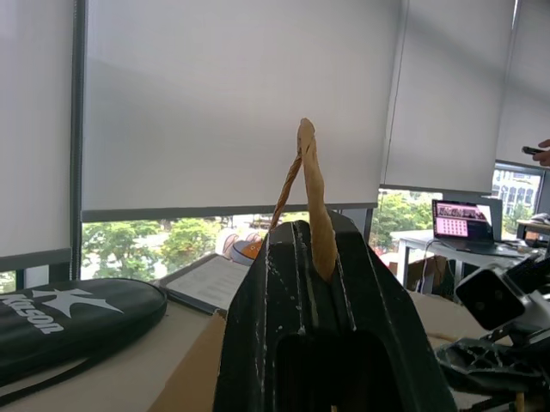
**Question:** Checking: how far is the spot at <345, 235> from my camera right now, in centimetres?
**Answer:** It's roughly 7.3 cm from the lens.

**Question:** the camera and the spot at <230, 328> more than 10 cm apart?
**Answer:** no

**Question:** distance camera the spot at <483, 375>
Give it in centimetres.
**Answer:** Approximately 20.9 cm.

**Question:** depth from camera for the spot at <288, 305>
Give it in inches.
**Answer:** I'd say 2.3 in.

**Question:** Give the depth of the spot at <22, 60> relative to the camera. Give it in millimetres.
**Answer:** Approximately 613 mm.

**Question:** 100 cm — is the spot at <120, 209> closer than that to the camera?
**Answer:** yes

